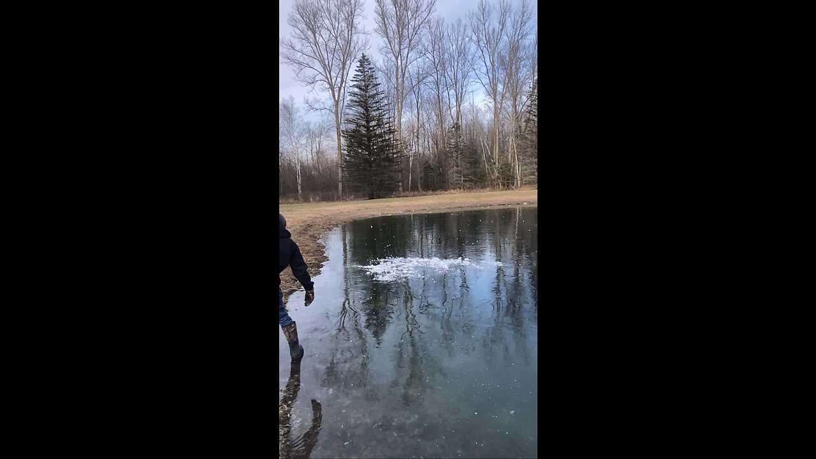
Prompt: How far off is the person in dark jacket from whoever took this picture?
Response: 4.70 m

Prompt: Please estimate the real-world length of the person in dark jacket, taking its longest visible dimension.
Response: 1.46 m

